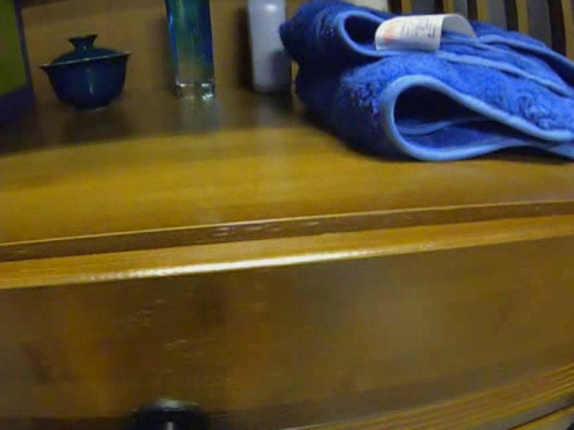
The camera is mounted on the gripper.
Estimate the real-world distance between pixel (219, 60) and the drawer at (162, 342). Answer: 0.391 meters
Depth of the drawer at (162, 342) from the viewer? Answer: 0.103 meters
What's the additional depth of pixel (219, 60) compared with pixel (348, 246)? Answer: 0.315 meters
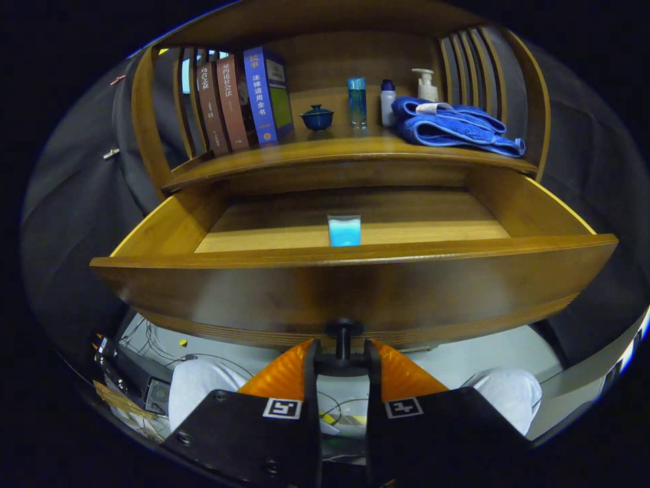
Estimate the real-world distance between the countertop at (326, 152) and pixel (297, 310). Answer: 0.195 meters
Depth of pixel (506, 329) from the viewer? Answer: 0.120 meters
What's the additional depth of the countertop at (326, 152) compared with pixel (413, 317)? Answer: 0.107 meters
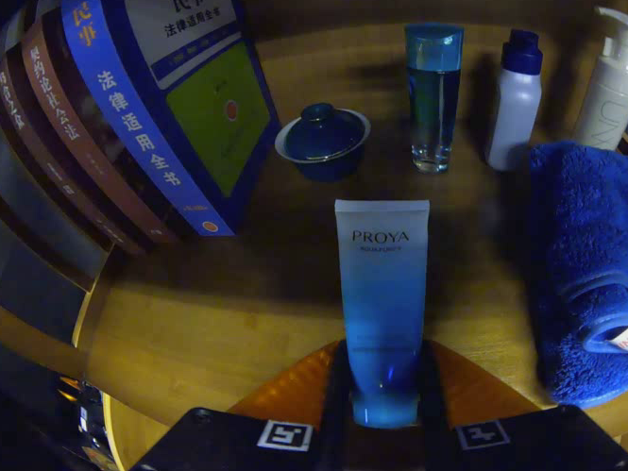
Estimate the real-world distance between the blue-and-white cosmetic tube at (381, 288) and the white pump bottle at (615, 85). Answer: 0.234 meters
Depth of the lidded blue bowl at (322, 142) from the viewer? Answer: 0.219 meters
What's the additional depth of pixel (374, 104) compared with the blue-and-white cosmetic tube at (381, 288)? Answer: 0.181 meters
